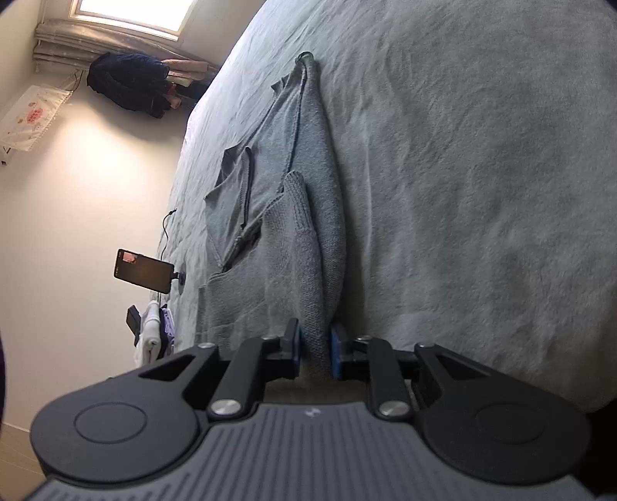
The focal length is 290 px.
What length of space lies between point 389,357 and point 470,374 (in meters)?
0.027

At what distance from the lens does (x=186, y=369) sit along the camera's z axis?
2.77 inches

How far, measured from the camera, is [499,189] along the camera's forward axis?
0.365 feet

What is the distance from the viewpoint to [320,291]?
0.537 ft

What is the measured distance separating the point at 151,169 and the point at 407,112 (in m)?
2.386

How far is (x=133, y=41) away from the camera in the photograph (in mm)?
1661

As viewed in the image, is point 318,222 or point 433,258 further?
point 318,222

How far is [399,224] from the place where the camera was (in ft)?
0.529

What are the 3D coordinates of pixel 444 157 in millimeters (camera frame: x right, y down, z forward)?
(74, -55, 141)

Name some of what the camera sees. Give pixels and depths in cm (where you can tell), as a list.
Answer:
- wall (89, 185): 163.2 cm
- window (130, 15)

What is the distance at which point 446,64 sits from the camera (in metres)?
0.143

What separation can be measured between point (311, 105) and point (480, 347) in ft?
0.855

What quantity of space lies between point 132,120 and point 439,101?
279.3 centimetres

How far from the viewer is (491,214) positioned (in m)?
0.114

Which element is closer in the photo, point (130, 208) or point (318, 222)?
point (318, 222)

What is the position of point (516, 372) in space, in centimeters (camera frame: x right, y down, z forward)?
(8.4, 4.7, 8.8)

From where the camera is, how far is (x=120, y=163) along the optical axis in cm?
185.4

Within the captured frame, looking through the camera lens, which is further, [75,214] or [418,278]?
[75,214]
